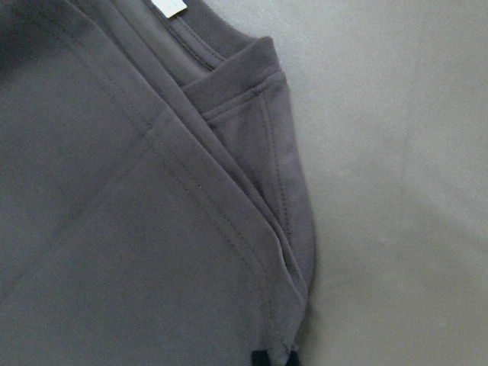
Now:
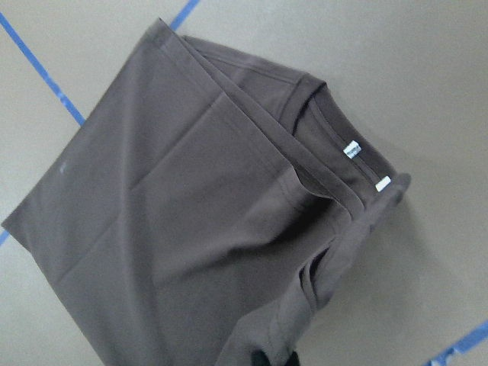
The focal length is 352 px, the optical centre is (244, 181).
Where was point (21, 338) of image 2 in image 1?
out of view
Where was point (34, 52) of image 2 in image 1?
out of view
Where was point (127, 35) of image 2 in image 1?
out of view
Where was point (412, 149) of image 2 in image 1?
out of view
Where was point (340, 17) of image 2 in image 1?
out of view
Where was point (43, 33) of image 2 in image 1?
out of view
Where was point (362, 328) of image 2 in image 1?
out of view
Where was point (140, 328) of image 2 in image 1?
out of view
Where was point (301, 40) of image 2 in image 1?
out of view
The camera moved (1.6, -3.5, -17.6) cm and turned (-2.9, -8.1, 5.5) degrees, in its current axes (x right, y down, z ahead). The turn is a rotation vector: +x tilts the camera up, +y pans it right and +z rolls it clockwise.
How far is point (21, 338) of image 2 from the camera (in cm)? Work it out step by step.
Match in image 1: out of view, so can't triangulate
Depth ≈ 43.2 cm
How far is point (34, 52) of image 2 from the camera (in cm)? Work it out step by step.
Match in image 1: out of view, so can't triangulate
Depth ≈ 43.5 cm
